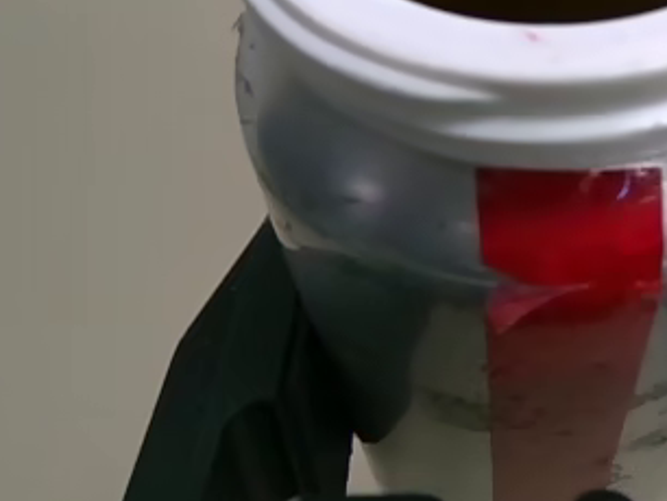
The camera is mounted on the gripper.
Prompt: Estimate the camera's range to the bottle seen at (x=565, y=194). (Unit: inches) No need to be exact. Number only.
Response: 2

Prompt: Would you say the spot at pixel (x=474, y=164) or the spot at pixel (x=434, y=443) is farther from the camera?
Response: spot at pixel (x=434, y=443)

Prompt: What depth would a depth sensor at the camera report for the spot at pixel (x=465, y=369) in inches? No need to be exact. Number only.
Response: 3

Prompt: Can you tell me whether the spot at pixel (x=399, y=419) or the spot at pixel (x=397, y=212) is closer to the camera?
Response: spot at pixel (x=397, y=212)

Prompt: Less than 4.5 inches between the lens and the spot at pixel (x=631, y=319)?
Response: yes

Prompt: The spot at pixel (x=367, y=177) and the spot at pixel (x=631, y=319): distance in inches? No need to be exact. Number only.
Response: 1

